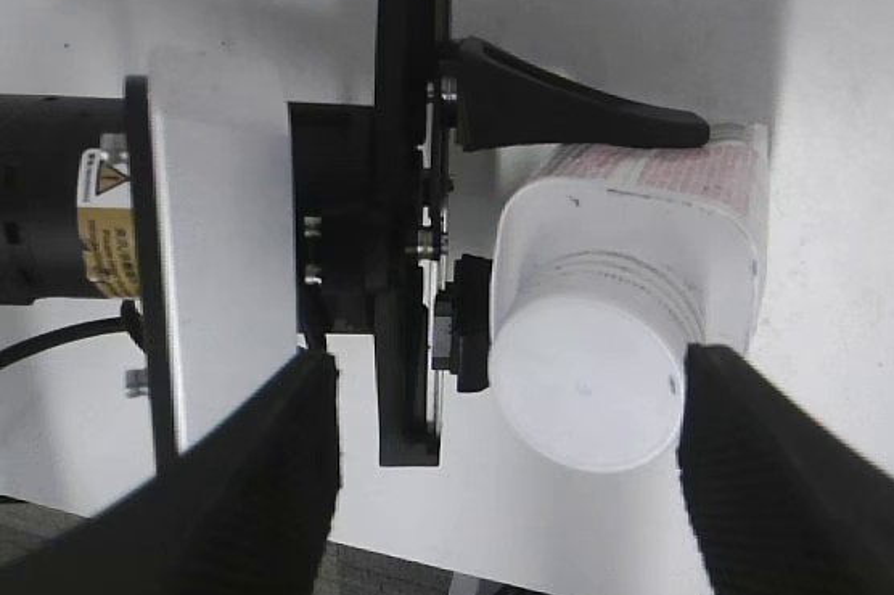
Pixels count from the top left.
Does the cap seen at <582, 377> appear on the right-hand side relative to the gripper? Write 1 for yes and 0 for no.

1

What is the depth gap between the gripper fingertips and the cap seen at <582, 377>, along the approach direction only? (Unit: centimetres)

2.3

